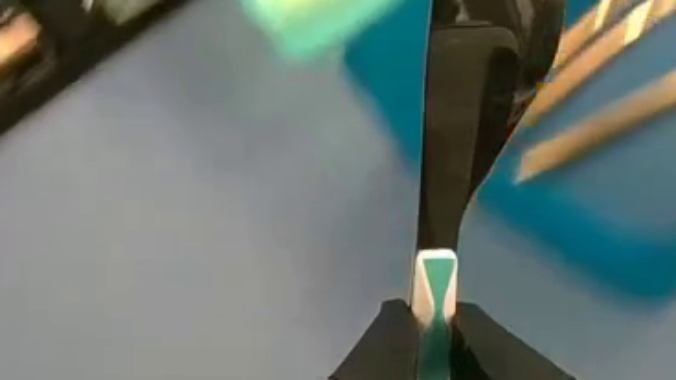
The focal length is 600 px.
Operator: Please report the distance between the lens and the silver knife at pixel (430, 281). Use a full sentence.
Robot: The silver knife at pixel (430, 281) lies at roughly 9.4 centimeters from the camera.
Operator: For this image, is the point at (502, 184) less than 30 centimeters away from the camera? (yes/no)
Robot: yes
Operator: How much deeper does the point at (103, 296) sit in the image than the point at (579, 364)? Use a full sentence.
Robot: Along the optical axis, the point at (103, 296) lies beyond the point at (579, 364) by 12.8 centimeters.
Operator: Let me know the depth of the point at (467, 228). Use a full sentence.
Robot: From the look of it, the point at (467, 228) is 28.5 centimeters from the camera.
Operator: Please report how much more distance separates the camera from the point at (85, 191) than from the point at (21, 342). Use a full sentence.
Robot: Relative to the camera, the point at (85, 191) is deeper than the point at (21, 342) by 6.8 centimeters.
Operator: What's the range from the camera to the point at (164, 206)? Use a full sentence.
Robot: In camera coordinates, the point at (164, 206) has a depth of 38.2 centimeters.
